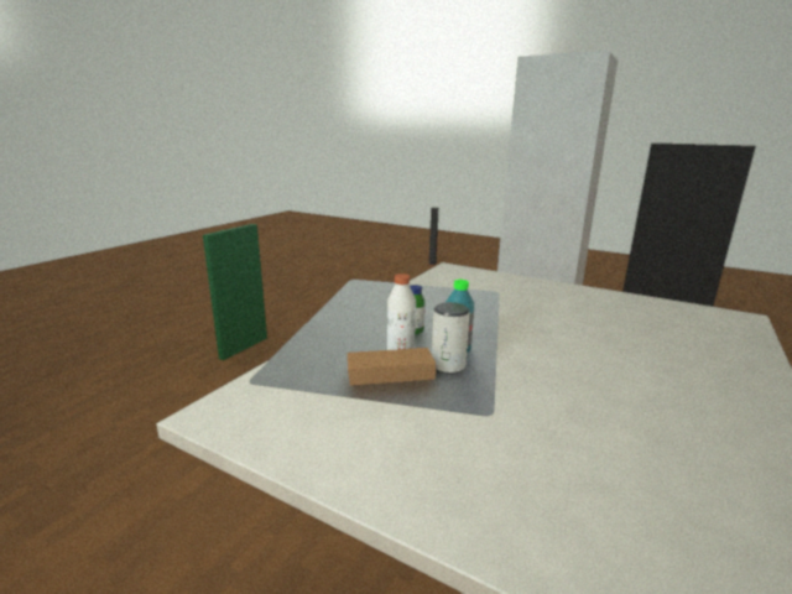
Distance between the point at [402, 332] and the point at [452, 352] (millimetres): 112 mm
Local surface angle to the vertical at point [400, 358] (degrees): 89°
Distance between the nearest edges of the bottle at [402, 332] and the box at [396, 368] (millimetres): 30 mm
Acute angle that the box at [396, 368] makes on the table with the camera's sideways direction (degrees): 9°
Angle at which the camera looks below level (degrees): 20°
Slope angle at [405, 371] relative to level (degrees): 90°
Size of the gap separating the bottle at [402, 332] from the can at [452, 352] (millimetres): 49 mm
